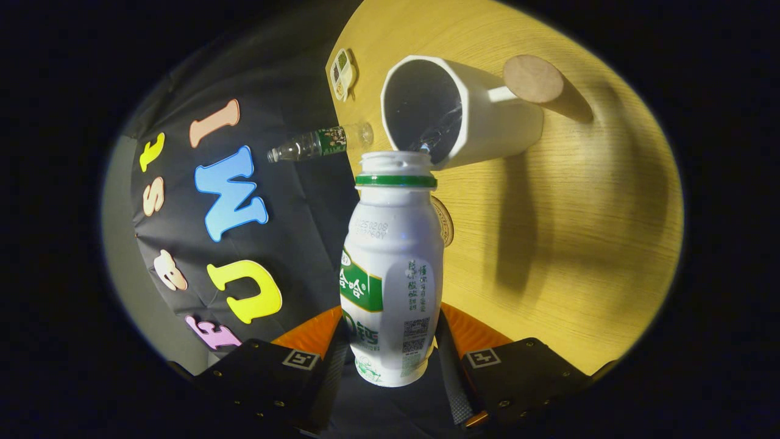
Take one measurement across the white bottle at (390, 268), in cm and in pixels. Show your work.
True span ≈ 4.9 cm
Opposite edges: (341, 267), (442, 271)
Apparent span = √((442 - 341)² + (271 - 267)²) = 101 px
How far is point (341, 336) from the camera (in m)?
0.10
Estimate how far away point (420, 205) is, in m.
0.09
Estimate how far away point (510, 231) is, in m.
0.19
